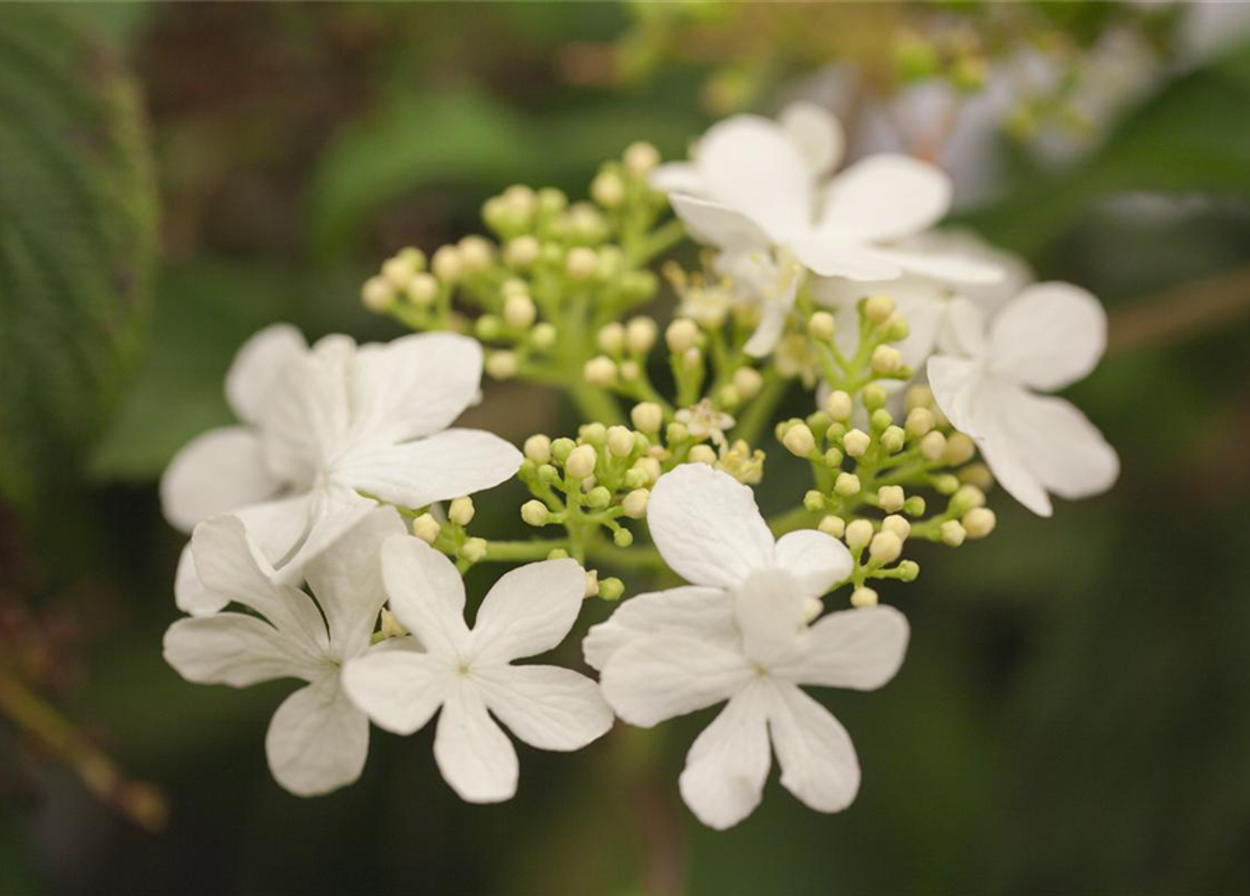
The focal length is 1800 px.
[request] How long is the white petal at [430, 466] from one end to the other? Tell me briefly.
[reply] Roughly 0.6 inches at its longest.
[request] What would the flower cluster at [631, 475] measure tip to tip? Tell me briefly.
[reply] Roughly 3.2 inches.
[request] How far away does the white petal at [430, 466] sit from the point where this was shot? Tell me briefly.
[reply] Roughly 5.7 inches.
